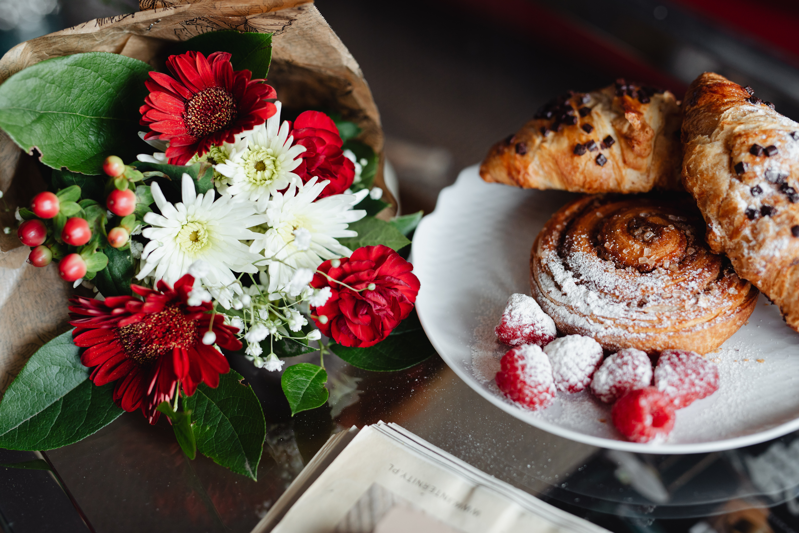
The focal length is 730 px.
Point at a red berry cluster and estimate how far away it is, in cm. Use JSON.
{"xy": [74, 224], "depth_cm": 29.8}
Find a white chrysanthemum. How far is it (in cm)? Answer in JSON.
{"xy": [200, 236], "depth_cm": 32.6}
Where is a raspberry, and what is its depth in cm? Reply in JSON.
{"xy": [685, 376], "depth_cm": 31.4}
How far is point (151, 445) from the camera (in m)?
0.351
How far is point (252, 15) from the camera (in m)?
0.335
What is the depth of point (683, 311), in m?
0.337
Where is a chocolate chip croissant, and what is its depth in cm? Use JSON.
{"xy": [594, 144], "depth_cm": 38.8}
